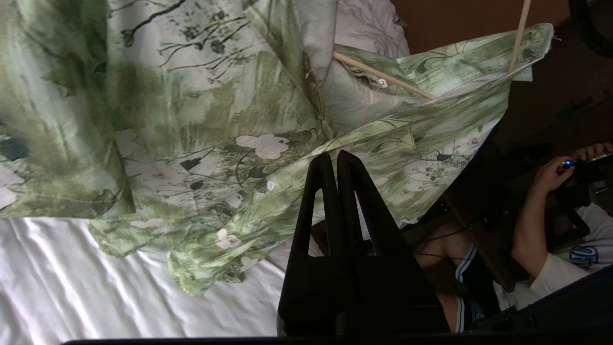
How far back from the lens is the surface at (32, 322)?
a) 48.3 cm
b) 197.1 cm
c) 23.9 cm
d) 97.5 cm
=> a
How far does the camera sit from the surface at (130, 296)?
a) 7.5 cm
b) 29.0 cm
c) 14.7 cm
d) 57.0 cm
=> d
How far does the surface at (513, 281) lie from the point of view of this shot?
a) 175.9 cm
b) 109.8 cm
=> b
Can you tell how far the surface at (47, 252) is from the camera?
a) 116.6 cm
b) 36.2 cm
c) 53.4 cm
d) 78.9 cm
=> c
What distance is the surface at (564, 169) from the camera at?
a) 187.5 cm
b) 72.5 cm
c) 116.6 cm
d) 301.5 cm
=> c
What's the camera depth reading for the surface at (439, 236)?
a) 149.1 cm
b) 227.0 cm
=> a
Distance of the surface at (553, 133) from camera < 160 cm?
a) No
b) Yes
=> a
